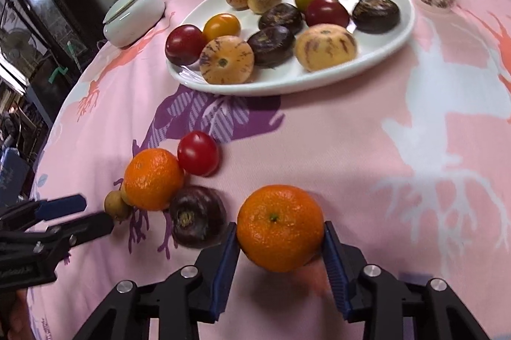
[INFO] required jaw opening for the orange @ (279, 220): 4 centimeters
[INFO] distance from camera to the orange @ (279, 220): 10 centimeters
